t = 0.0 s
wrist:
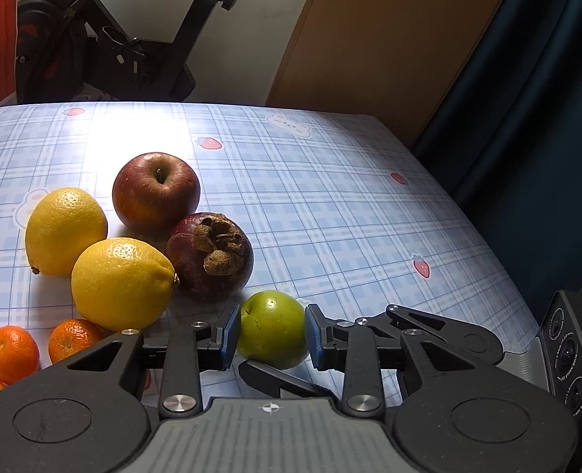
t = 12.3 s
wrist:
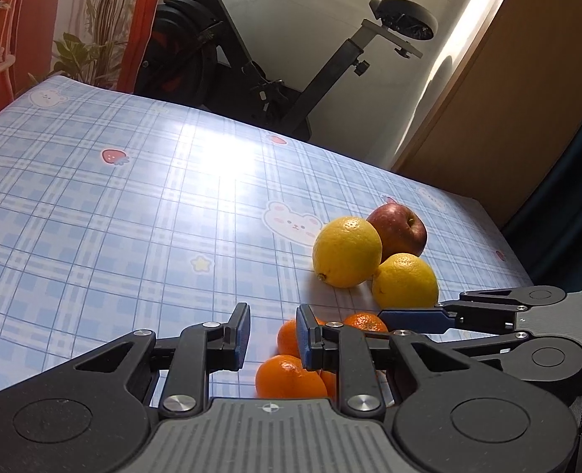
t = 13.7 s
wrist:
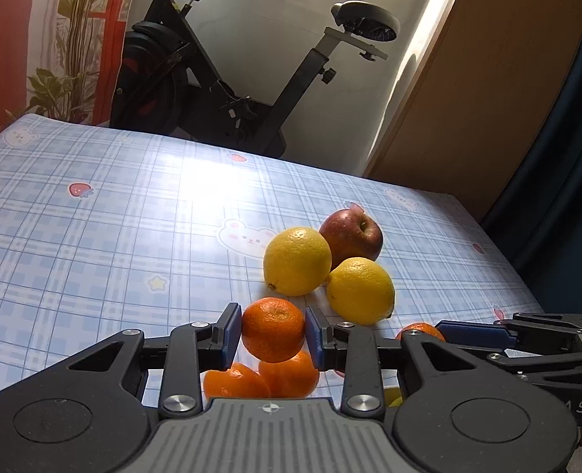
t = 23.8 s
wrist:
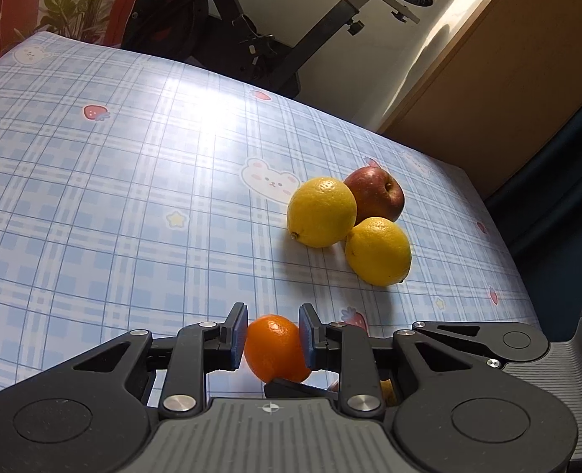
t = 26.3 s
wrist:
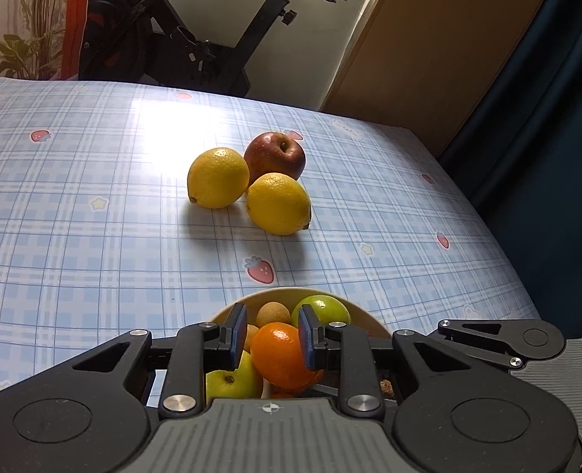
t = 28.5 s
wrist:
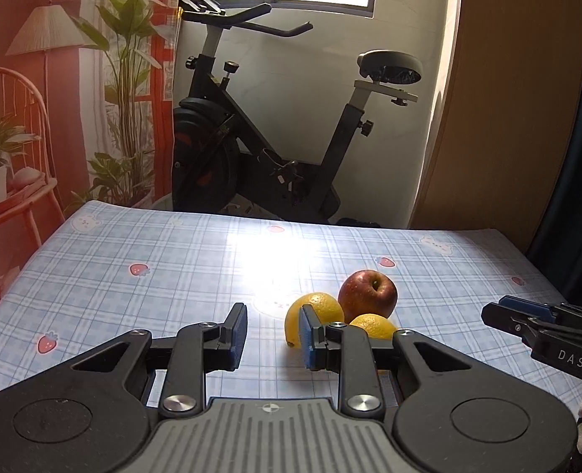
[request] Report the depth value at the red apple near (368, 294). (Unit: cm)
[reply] 31.7cm
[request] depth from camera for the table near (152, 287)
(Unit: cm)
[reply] 35.2cm
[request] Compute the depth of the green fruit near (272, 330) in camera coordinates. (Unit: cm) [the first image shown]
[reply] 15.3cm
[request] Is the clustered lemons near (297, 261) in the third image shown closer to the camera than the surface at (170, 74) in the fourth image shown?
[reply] yes
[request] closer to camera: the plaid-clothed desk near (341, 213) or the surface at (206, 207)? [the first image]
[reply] the surface at (206, 207)
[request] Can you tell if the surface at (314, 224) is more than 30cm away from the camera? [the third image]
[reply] yes
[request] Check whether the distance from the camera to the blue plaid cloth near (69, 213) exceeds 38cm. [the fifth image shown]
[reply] no
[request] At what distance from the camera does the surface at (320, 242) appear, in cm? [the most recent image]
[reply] 48.8cm
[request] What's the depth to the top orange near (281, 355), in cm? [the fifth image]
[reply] 15.0cm
